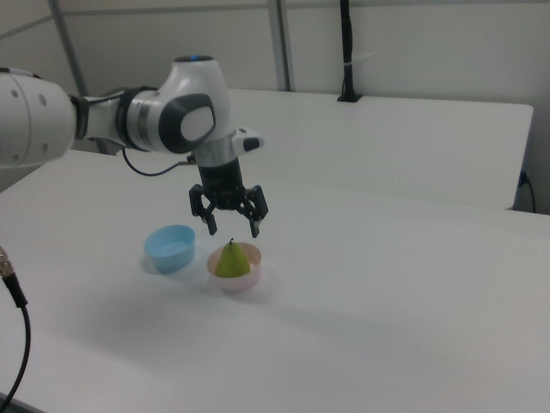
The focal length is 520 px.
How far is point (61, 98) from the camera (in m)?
0.633
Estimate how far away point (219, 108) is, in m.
0.867
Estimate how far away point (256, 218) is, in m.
0.981
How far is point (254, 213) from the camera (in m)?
0.981
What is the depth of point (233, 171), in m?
0.934
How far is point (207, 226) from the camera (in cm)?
103.4
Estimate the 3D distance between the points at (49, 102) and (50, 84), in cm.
3.7
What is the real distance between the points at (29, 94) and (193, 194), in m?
0.429
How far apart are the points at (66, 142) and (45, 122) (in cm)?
4.2
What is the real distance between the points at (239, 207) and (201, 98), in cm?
23.0
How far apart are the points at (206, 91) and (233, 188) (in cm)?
18.7
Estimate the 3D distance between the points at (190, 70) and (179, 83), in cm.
3.0
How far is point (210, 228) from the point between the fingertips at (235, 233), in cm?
5.0
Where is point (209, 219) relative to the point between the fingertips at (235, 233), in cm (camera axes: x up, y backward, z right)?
2.7, 0.9, -5.0
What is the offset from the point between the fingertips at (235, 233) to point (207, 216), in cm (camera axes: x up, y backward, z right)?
3.4, 1.6, -5.2
